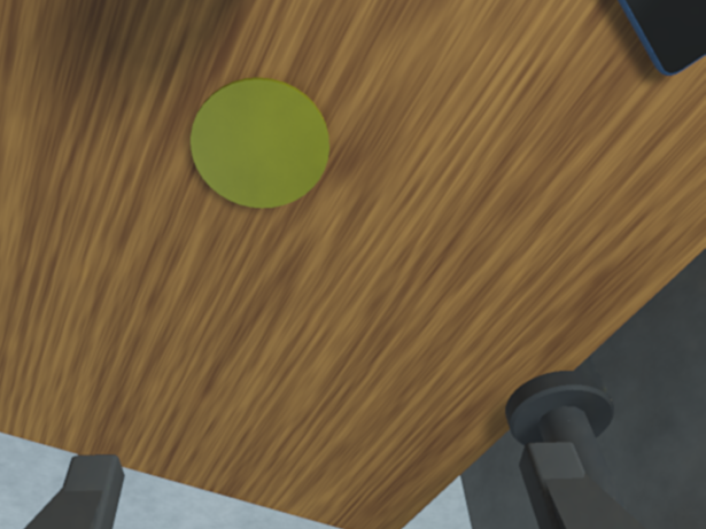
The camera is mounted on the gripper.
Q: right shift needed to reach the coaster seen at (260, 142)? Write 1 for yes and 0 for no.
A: 0
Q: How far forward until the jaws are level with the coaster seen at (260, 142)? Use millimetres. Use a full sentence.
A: In the gripper's forward direction, the gap from the tips to the coaster seen at (260, 142) measures 312 millimetres.
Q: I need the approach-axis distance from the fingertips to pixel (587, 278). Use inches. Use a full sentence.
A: Only counting the approach direction, pixel (587, 278) is forward of the fingertip plane by 12.2 inches.
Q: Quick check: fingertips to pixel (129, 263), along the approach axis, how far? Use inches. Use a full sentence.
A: For the fingertips to be even with pixel (129, 263), the arm must advance 12.5 inches.
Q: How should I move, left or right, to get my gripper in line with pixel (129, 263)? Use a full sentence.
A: With the gripper as reference, pixel (129, 263) sits to the left.
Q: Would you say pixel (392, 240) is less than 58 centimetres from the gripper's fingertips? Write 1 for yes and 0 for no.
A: 1
